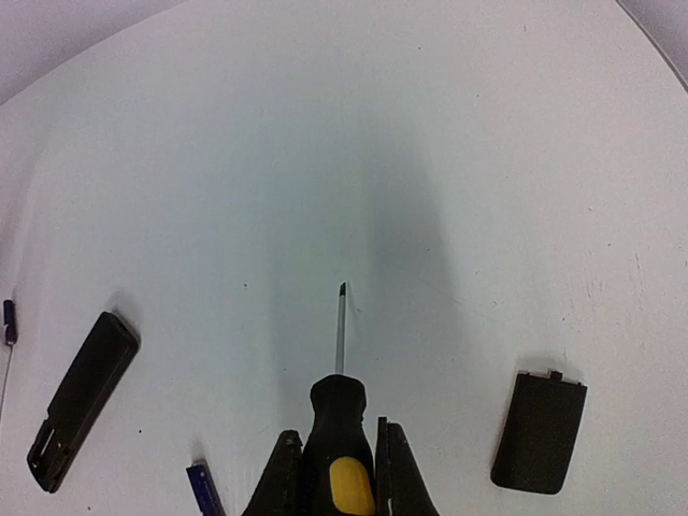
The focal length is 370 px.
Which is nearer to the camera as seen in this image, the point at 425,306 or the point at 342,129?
the point at 425,306

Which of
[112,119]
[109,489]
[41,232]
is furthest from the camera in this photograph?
[112,119]

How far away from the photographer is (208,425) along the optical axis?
18.2 centimetres

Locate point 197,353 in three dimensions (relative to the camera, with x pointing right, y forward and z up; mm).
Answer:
(-80, 198, -54)

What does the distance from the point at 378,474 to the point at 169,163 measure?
26.1 centimetres

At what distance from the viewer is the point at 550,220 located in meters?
0.185

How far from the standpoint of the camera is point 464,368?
16.9 cm

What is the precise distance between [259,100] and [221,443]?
0.777 ft

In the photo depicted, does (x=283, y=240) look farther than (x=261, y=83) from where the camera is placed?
No

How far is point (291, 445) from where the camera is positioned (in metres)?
0.082

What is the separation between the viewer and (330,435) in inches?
3.41

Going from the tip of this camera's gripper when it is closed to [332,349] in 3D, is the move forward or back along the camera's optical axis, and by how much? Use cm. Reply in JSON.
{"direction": "forward", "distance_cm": 9.2}

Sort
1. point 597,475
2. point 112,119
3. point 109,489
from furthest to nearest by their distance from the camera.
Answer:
point 112,119 → point 109,489 → point 597,475

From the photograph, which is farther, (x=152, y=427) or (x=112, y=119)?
(x=112, y=119)

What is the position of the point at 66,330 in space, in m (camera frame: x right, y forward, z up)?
(-0.205, 0.225, -0.054)

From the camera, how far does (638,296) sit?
15.8 cm

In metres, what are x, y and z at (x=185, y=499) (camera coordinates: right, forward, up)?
(-0.086, 0.168, -0.137)

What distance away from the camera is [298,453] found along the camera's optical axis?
8.1 cm

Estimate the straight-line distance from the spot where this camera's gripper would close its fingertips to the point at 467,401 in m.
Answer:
0.096

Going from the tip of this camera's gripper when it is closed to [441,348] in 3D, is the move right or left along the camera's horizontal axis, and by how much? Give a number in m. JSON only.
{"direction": "right", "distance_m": 0.052}

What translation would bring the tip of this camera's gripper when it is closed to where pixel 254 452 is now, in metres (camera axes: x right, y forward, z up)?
(-0.042, 0.079, -0.049)

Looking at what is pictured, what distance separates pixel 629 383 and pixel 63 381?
34.5 centimetres

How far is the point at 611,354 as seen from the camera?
0.152 metres

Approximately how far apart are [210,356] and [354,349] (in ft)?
0.269

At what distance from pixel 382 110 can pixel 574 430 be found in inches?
8.78

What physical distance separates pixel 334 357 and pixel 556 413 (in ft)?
0.379

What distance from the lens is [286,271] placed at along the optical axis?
0.205 meters
